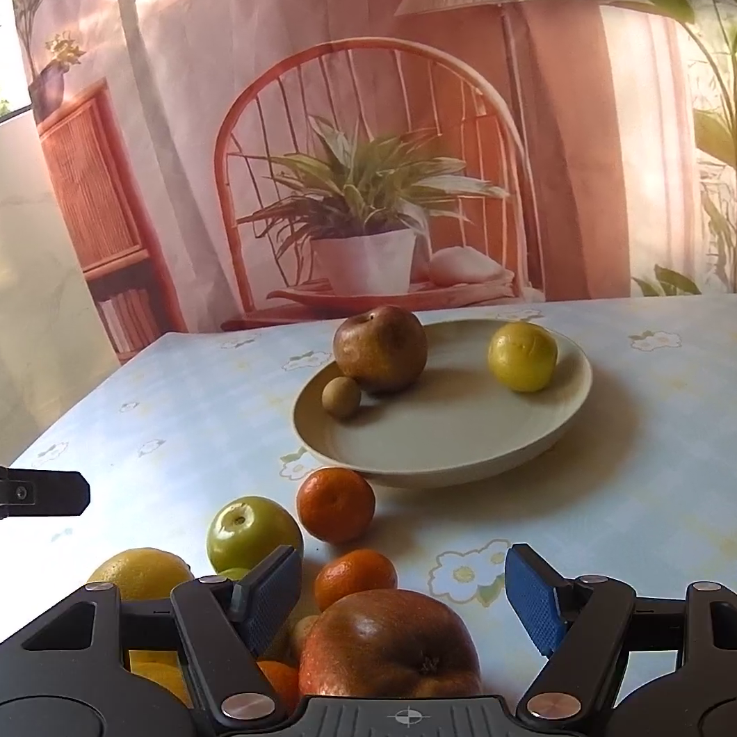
Question: Would `dist(the yellow citrus at 142,571) > dist(the small brown fruit at 342,398)` evaluate to true, with dist measured from the camera?
A. no
B. yes
Answer: A.

Question: With a gradient filter shading the lower part of the frame, which of the small brown fruit at 342,398 or the green apple at 252,532 receives heavier shading?
A. the small brown fruit
B. the green apple
Answer: B.

Question: If the robot exchanged the positions of the yellow lemon at 523,356 and the small brown fruit at 342,398, would the small brown fruit at 342,398 appear on the right or left of the yellow lemon at 523,356?
A. right
B. left
Answer: A.

Question: A vertical partition drawn in the image halfway between the yellow citrus at 142,571 and the brown apple at 382,349 splits the picture in two. Which part holds the brown apple at 382,349: right or left?
A. left
B. right
Answer: B.

Question: If you set aside whichever of the brown apple at 382,349 and the yellow citrus at 142,571 is farther from the camera, is the yellow citrus at 142,571 what remains?
A. yes
B. no
Answer: A.

Question: When the mandarin at 336,505 and the yellow citrus at 142,571 are slid together sideways, which edge of the mandarin at 336,505 makes contact, left or right?
A. left
B. right
Answer: A.

